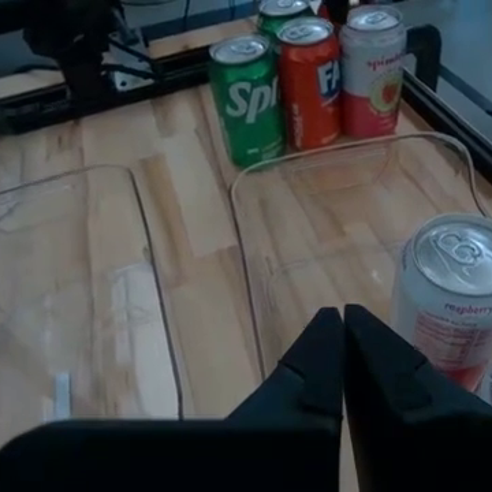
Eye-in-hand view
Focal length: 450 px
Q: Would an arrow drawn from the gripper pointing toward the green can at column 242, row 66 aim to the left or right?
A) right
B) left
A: B
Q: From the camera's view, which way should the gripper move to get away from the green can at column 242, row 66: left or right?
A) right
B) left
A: A
